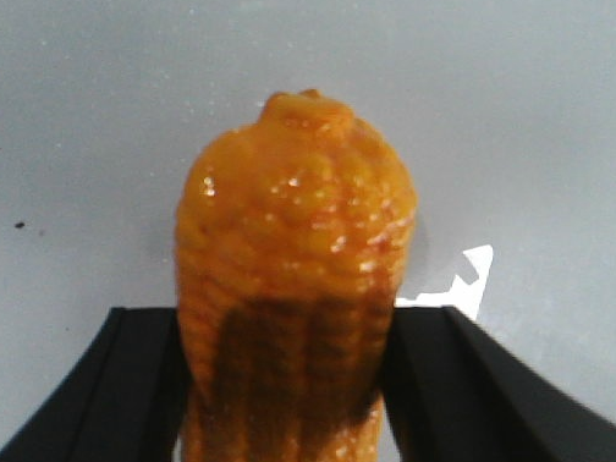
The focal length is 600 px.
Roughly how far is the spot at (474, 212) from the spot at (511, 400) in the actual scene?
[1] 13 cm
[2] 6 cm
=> [2] 6 cm
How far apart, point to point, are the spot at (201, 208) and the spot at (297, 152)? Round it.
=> 2 cm
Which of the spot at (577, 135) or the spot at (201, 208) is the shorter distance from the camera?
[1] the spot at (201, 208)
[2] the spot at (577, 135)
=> [1] the spot at (201, 208)
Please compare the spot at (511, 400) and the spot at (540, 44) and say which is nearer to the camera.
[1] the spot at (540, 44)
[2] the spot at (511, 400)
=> [2] the spot at (511, 400)
